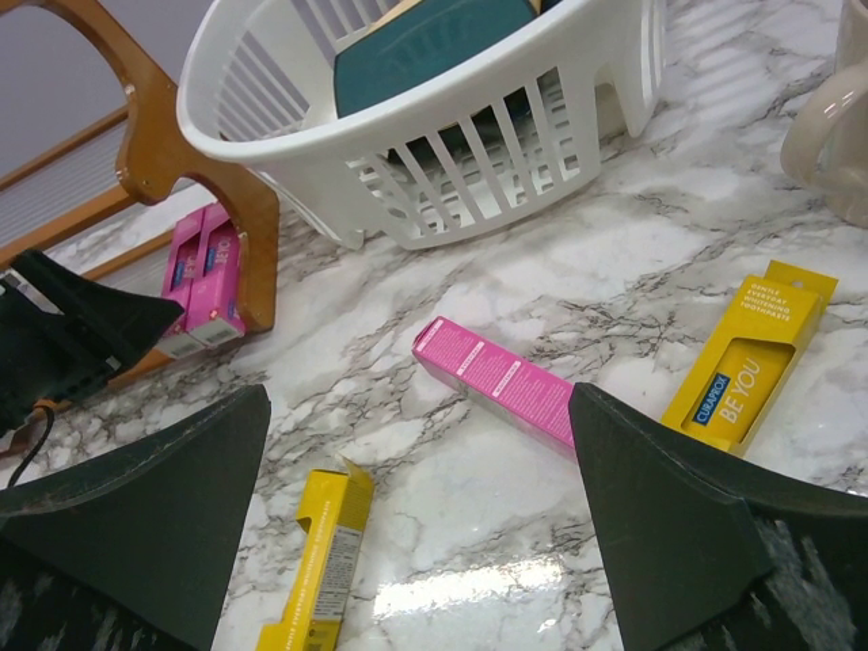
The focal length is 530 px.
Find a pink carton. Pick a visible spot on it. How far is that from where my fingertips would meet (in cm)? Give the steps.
Where the fingertips would meet: at (415, 399), depth ≈ 14.9 cm
Pink carton: at (502, 380), depth ≈ 33.1 cm
Forward = object depth − fingertip depth = 33.1 − 14.9 = 18.2 cm
Right of the fingertips ≈ 4.6 cm
Down from the fingertips ≈ 1.3 cm
Straight-line distance = √(forward² + right² + down²) = √(18.2² + 4.6² + 1.3²) = 18.8 cm
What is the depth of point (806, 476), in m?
0.274
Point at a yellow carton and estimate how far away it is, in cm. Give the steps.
Location: (761, 338)
Opposite edges: (715, 331), (788, 375)
Span in the image = √((788 − 715)² + (375 − 331)²) = 85 px
True span ≈ 4.4 cm
Depth = focal length × true span ÷ span in the image = 530 × 4.4 ÷ 85 = 27.4 cm
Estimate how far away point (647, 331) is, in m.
0.346
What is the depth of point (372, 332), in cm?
44.2
